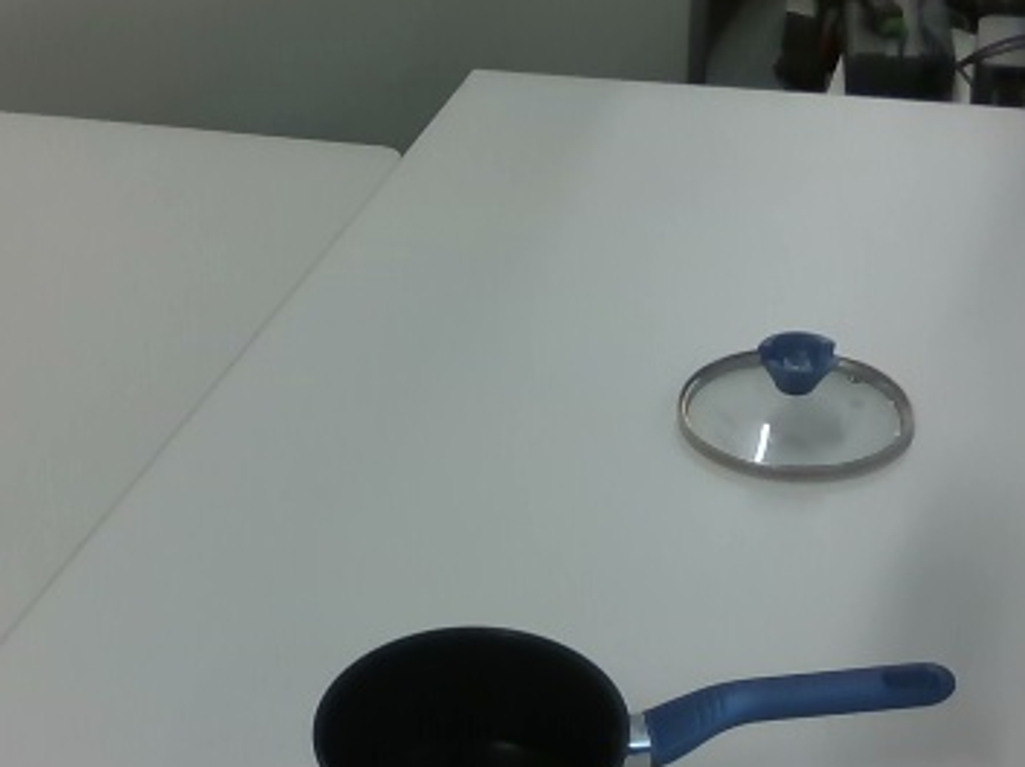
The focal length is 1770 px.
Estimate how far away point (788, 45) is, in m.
1.039
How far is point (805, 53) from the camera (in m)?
1.042
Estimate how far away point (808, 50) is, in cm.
104.0
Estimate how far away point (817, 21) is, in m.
1.028
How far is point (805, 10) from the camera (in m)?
1.022
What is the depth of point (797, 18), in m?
1.026
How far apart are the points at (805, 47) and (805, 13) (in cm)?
2.1
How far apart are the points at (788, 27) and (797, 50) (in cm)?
1.8
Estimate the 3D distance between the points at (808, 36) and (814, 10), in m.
0.015
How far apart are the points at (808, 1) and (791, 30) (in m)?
0.021
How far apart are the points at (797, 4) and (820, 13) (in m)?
0.015
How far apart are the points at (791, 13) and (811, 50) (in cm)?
2.7
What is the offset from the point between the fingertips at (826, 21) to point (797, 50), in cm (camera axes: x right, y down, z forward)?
-2.6, 2.7, -3.3
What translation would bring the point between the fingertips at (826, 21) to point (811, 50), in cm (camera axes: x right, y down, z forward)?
-1.8, 2.8, -3.8
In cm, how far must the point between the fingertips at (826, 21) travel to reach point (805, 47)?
5.6
